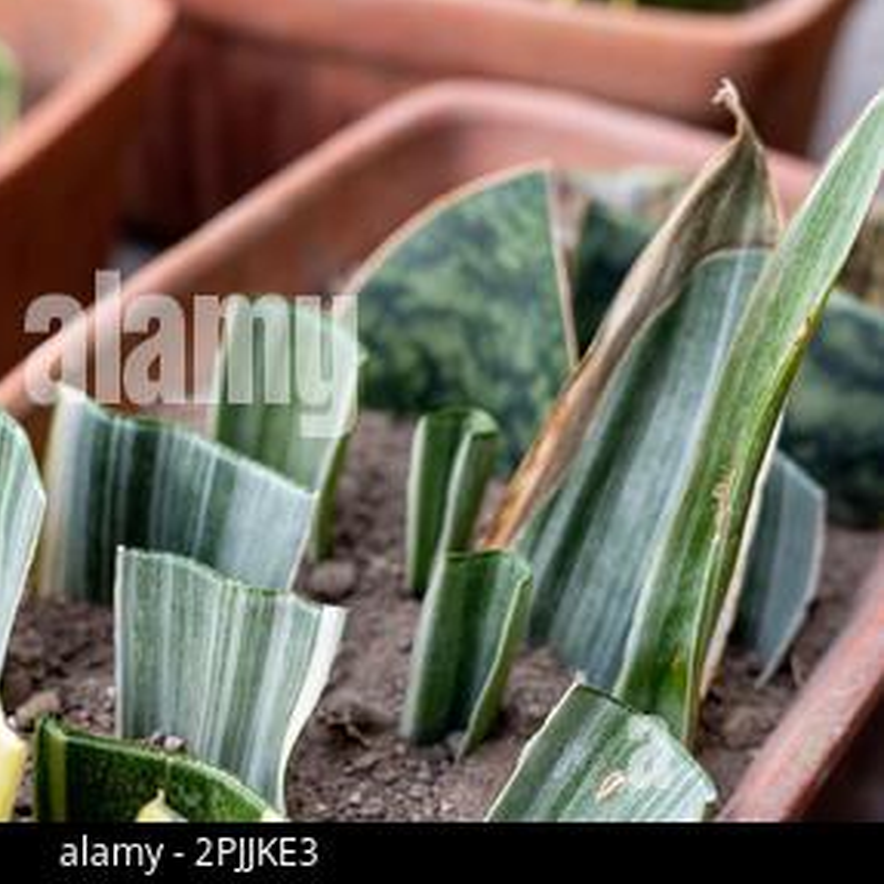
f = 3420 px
From the lens, the snake plant leaf cutting at (639,417) is about 85.4 centimeters away.
In this photo, of the point at (796,309) and the point at (697,44), the more distant one is the point at (697,44).
Seen from the camera, the point at (814,408) lies at a depth of 94.3 centimeters.
The snake plant leaf cutting at (639,417) and the point at (697,44) are 26.8 centimeters apart.
The photo places the point at (870,278) at a depth of 97.9 centimeters.
